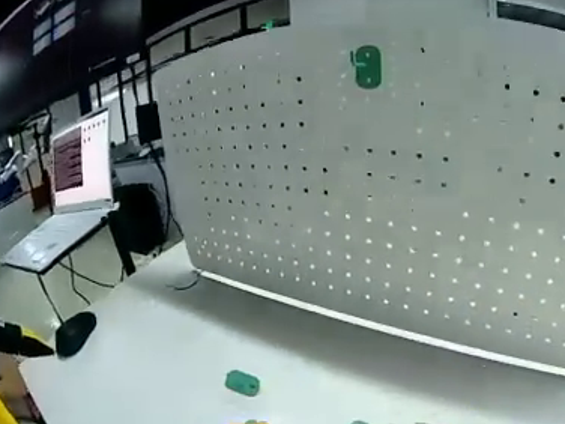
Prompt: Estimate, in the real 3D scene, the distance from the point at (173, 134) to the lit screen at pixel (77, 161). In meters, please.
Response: 0.455

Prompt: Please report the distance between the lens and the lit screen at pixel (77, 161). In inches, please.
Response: 28.5

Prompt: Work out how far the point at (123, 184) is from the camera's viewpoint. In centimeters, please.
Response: 280.8

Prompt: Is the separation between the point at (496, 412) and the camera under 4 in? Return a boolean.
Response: False

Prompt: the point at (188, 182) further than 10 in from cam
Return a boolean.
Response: True

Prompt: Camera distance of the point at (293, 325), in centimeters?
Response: 41.4

